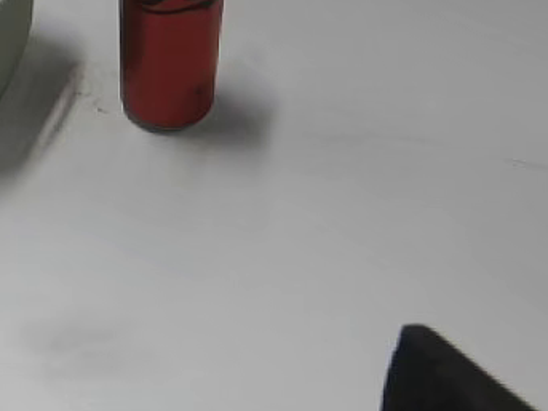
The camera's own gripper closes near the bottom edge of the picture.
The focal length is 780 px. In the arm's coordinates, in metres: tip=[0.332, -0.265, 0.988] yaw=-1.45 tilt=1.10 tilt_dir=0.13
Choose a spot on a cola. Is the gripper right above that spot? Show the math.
Cola: at (176, 2)
Going straight down, the gripper lands: below the picture
Error right in the picture ~ -0.002 m
Error up in the picture ~ 0.267 m
Picture right, in the arm's axes = (cos(yaw), sin(yaw)) = (cos(-1.45), sin(-1.45)) = (0.121, -0.993)
Picture up, in the arm's axes = (-sin(yaw), cos(yaw)) = (0.993, 0.121)
Move = error right * picture right + error up * picture up = -0.002 * (0.121, -0.993) + 0.267 * (0.993, 0.121) = (0.265, 0.034) m
New position = tip + move = (0.332, -0.265) + (0.265, 0.034) = (0.597, -0.231) m
Length of the move = sqrt(0.265**2 + 0.034**2) = 0.267 m
Lined up (within 0.02 m)? 0.267 >= 0.02, so no
